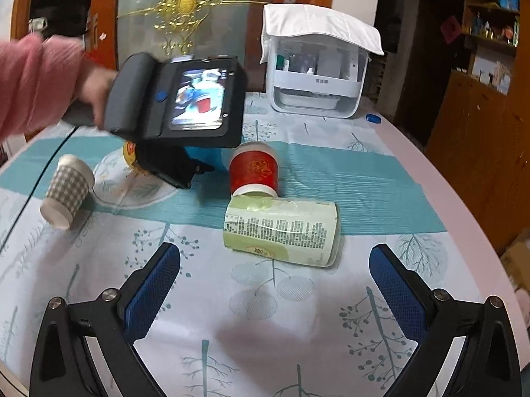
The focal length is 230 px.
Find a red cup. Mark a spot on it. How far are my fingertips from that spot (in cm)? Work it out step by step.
Where the fingertips would meet: at (276, 246), depth ≈ 12.9 cm
Red cup: at (253, 165), depth ≈ 27.9 cm
Ahead = object depth - fingertip depth = 27.9 - 12.9 = 15.0 cm
Right of the fingertips ≈ -2.7 cm
Down from the fingertips ≈ -5.9 cm
Straight-line distance = sqrt(ahead^2 + right^2 + down^2) = sqrt(15.0^2 + (-2.7)^2 + (-5.9)^2) = 16.3 cm
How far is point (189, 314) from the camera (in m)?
0.179
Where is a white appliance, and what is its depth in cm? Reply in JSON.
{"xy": [315, 49], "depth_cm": 53.3}
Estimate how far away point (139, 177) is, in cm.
33.0
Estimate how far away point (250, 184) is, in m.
0.260
